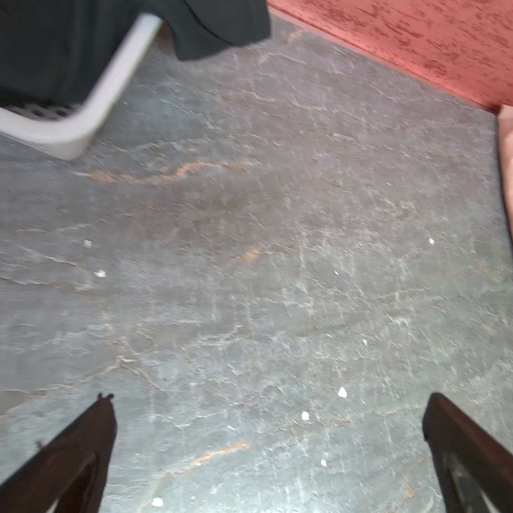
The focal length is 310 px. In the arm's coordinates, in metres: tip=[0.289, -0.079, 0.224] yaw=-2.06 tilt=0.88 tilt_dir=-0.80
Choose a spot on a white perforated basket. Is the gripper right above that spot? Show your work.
White perforated basket: at (59, 131)
Going straight down, the gripper lands at: (182, 378)
Error right in the image ≈ -0.104 m
Error up in the image ≈ 0.145 m
Image right, in the arm's axes = (cos(yaw), sin(yaw)) = (cos(-2.06), sin(-2.06)) = (-0.470, -0.883)
Image up, in the arm's axes = (-sin(yaw), cos(yaw)) = (0.883, -0.470)
Move = error right × image right + error up × image up = -0.104 × (-0.470, -0.883) + 0.145 × (0.883, -0.470) = (0.177, 0.024) m
New position = tip + move = (0.289, -0.079) + (0.177, 0.024) = (0.466, -0.055) m
Length of the move = √(0.177² + 0.024²) = 0.179 m
Lined up (within 0.02 m)? 0.179 ≥ 0.02, so no
